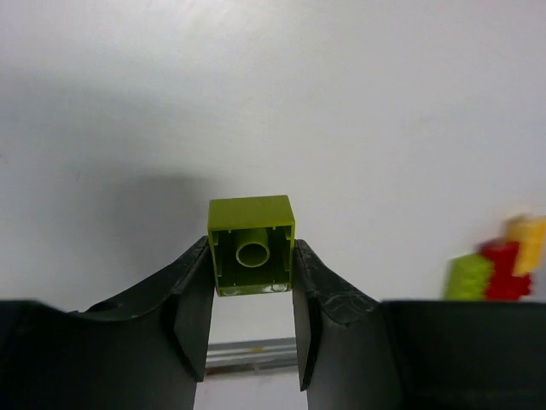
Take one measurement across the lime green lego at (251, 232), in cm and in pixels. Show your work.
Actual span ≈ 4.0 cm
Edge pixels: (249, 197), (255, 293)
Span in the image = sqrt((255 - 249)^2 + (293 - 197)^2) = 96 px
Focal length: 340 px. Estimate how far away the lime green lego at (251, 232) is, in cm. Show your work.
Depth = focal length * actual span / span in the image = 340 * 4.0 / 96 = 14.2 cm
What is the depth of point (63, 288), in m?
0.22
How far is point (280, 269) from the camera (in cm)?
14.2
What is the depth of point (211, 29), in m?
0.18
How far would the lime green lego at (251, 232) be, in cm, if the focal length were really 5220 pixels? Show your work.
Depth = focal length * actual span / span in the image = 5220 * 4.0 / 96 = 217.5 cm
